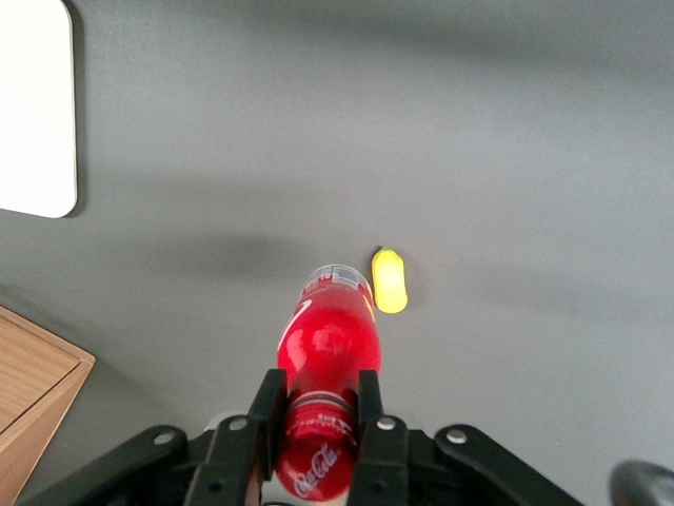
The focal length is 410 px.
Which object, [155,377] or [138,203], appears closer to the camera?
[138,203]

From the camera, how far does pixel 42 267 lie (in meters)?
0.555

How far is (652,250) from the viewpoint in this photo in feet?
1.772

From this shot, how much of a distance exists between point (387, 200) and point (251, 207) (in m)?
0.175

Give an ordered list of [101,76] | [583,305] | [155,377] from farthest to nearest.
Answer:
[155,377] > [583,305] > [101,76]

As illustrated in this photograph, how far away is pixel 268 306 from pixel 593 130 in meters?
0.474

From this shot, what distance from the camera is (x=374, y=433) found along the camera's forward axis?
104 millimetres

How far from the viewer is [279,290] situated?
56.3 centimetres

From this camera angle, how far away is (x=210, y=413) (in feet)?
2.089

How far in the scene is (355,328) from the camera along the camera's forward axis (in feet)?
0.617

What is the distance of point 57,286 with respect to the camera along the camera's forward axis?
0.564 m

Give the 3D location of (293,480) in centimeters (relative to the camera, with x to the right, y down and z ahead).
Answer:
(-1.5, 7.0, 12.4)

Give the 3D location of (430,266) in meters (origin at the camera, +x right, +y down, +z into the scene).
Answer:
(0.119, 0.017, 0.549)

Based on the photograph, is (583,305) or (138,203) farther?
(583,305)

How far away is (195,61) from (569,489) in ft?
2.843

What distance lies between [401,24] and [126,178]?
381 millimetres

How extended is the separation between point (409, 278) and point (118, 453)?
1.578 ft

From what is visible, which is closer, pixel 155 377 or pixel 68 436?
pixel 155 377

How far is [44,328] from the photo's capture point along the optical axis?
0.588 meters

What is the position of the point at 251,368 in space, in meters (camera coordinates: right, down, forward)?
(-0.136, 0.172, 0.607)

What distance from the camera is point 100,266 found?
21.80 inches

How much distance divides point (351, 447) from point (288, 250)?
429 mm

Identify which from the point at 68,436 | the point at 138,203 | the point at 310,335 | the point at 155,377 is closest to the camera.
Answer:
the point at 310,335
